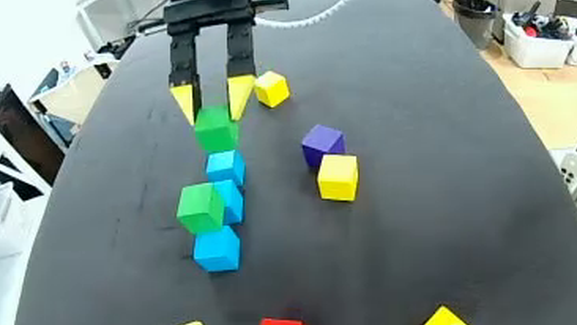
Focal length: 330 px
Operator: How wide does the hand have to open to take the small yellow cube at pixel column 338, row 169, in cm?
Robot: approx. 3.4 cm
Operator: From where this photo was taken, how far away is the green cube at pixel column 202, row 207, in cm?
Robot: approx. 25.3 cm
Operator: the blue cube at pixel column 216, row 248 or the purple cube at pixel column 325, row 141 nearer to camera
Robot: the blue cube
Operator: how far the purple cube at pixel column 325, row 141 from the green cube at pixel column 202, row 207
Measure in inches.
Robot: approx. 5.2 in
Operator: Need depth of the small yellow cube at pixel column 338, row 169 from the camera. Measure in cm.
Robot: approx. 29.2 cm
